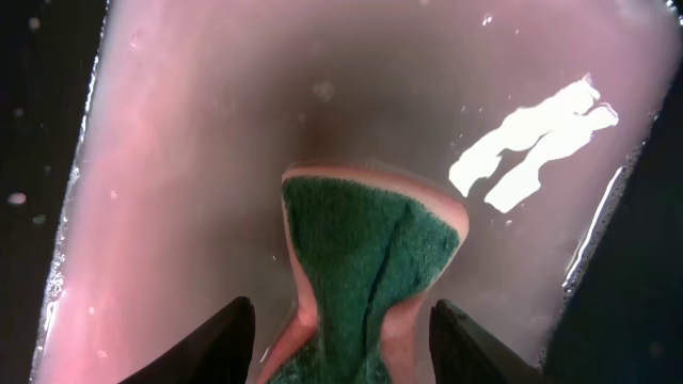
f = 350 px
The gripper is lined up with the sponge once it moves 0.9cm right and 2.0cm up.
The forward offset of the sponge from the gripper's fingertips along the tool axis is 0.5cm.
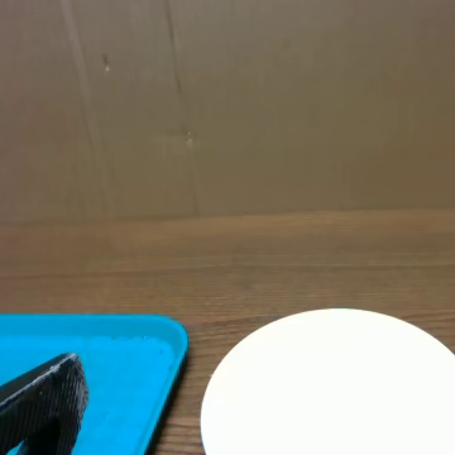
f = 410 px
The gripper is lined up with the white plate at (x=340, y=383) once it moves 4.5cm right and 16.7cm down.
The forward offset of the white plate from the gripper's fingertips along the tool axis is 16.2cm.
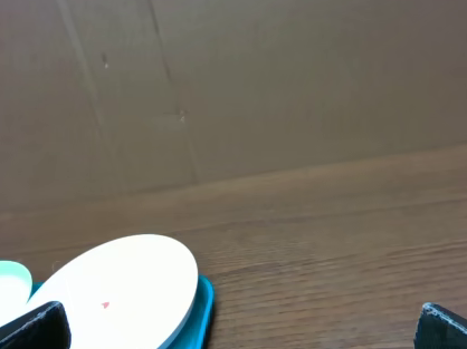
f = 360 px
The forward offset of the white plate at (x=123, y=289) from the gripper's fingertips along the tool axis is 23.4cm.
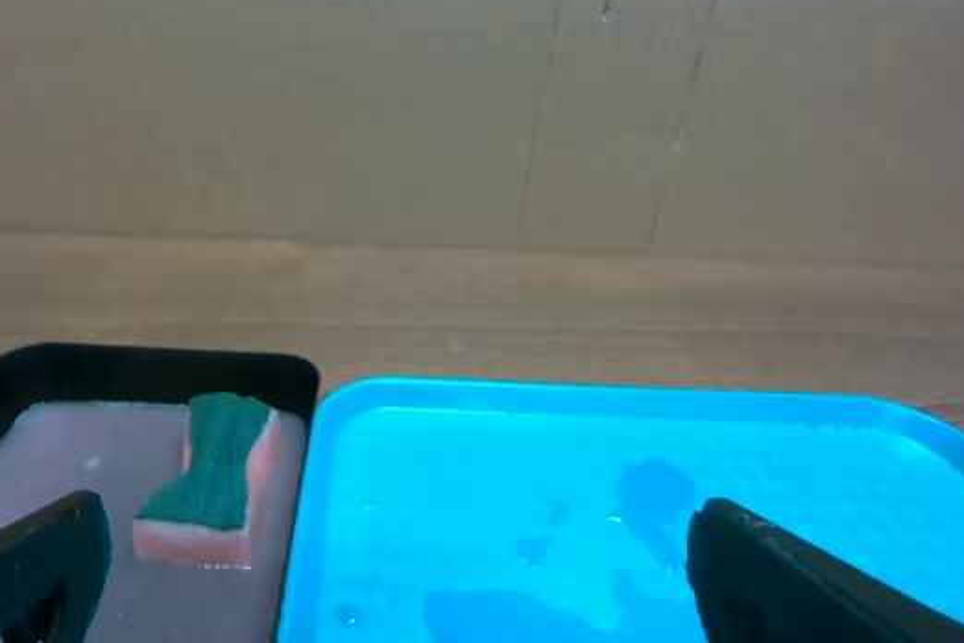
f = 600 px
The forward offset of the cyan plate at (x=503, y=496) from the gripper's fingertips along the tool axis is 17.7cm.
